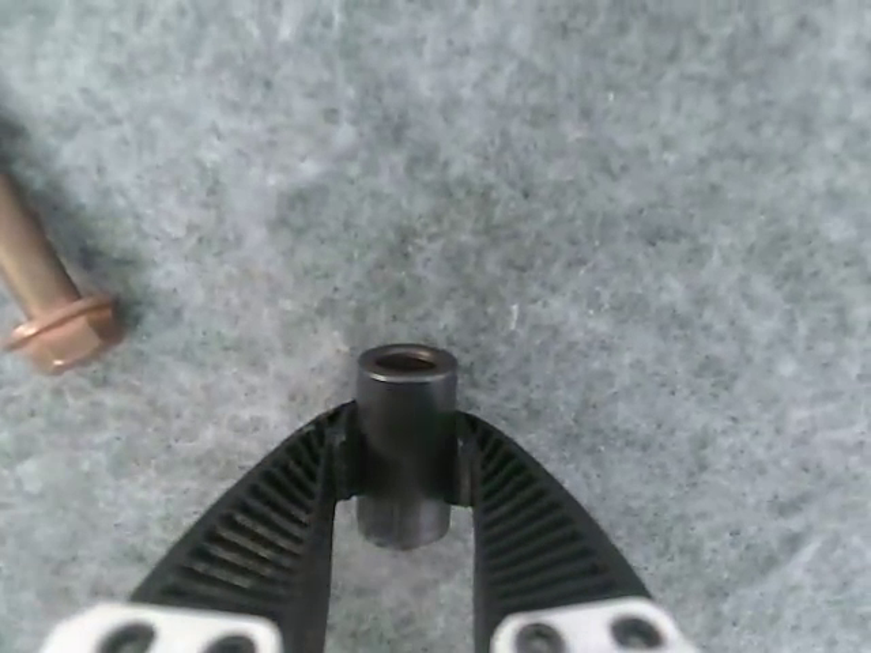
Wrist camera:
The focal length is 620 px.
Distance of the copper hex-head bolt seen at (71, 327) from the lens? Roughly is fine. 11 centimeters, roughly.
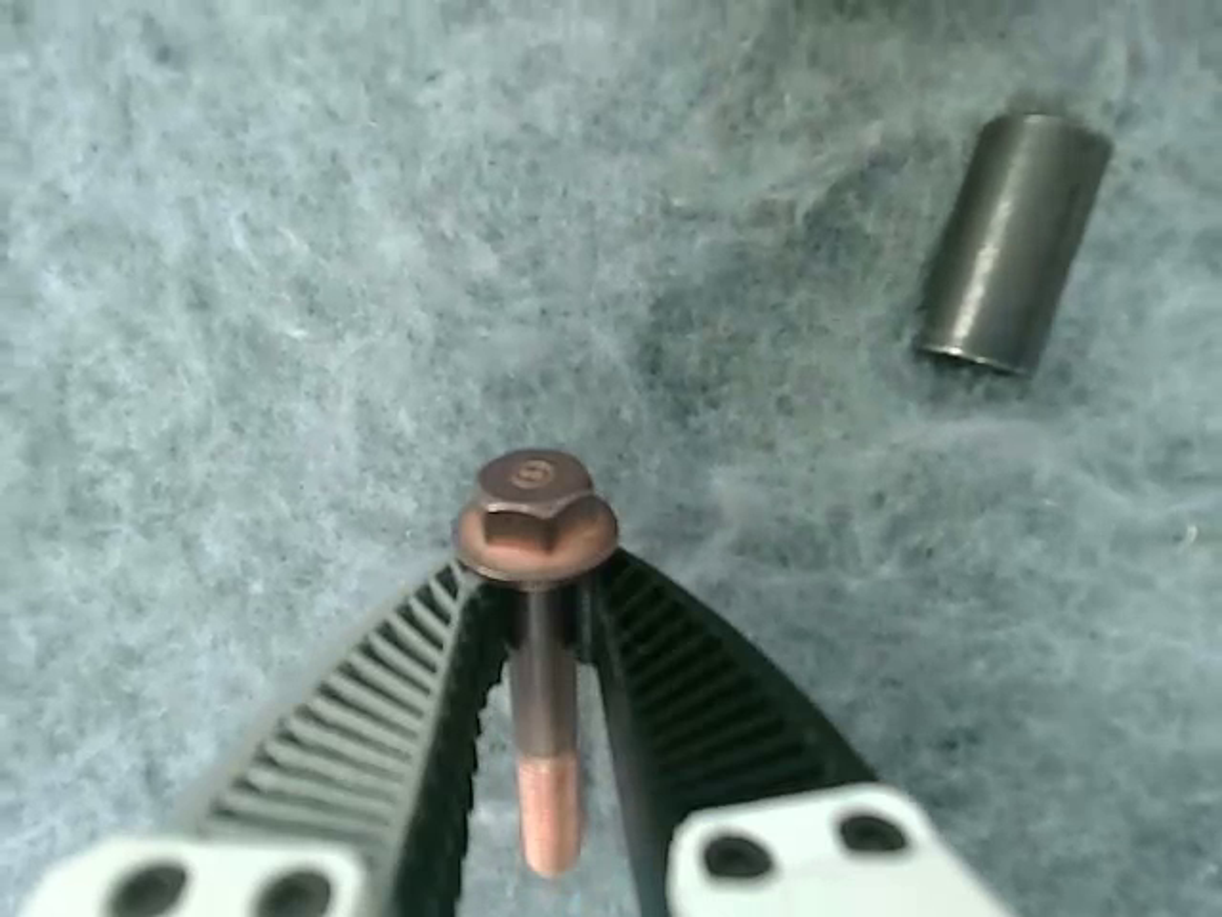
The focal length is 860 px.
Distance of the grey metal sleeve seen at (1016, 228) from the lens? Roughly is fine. 11 centimeters, roughly.
